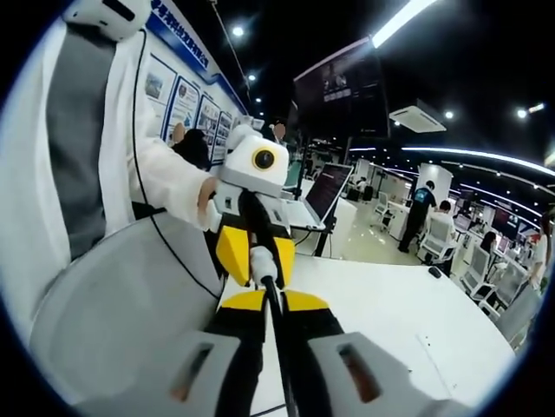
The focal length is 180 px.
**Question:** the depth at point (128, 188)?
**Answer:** It's roughly 24.5 cm from the lens.

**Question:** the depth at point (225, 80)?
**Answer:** It's roughly 279.5 cm from the lens.

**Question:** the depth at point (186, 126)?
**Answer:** It's roughly 219.0 cm from the lens.

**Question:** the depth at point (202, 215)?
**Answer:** It's roughly 27.4 cm from the lens.

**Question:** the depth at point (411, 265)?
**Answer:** It's roughly 244.1 cm from the lens.

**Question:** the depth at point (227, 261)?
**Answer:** It's roughly 14.4 cm from the lens.

